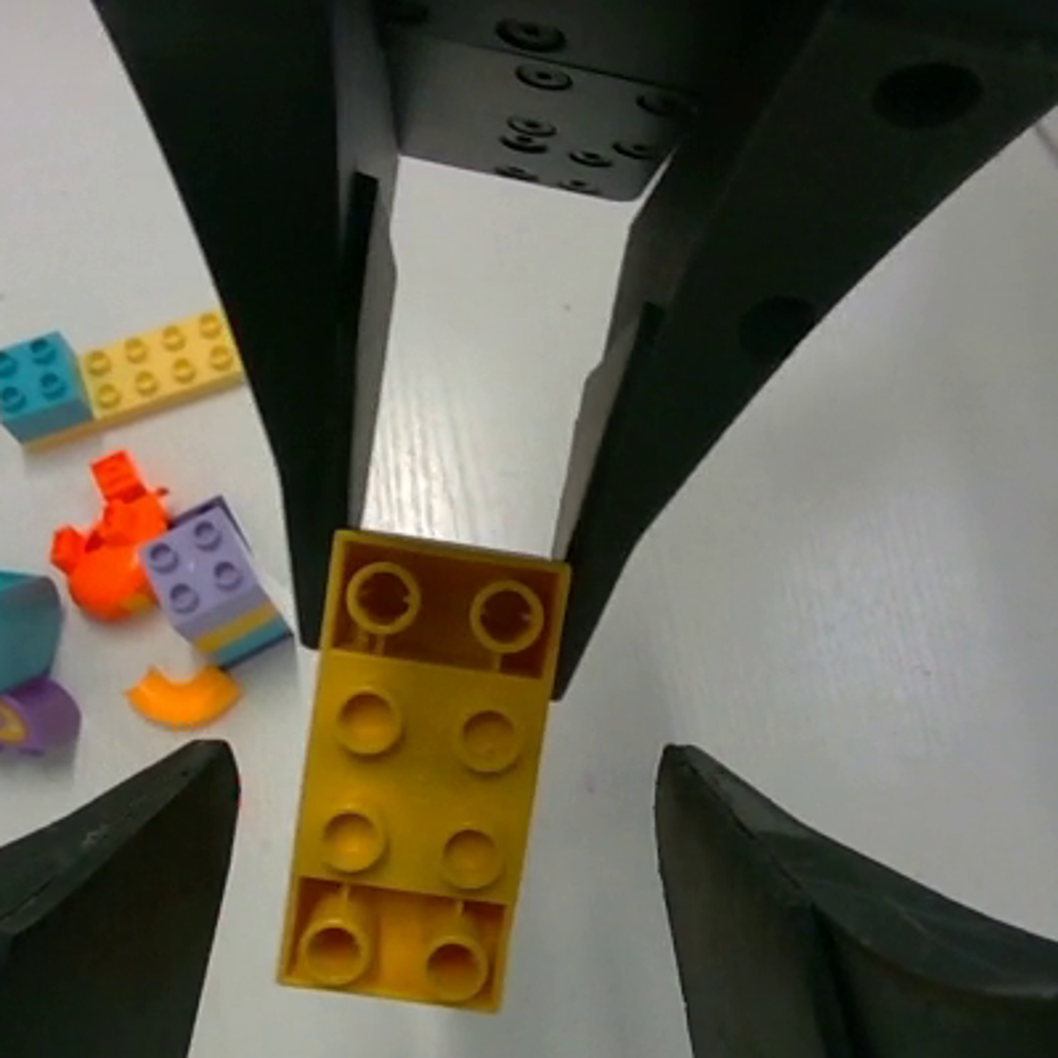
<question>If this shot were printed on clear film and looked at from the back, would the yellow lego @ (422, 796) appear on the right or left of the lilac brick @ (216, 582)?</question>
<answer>Left.</answer>
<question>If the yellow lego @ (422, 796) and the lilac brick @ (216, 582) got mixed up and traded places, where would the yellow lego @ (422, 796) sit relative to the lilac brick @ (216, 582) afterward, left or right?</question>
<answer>Left.</answer>
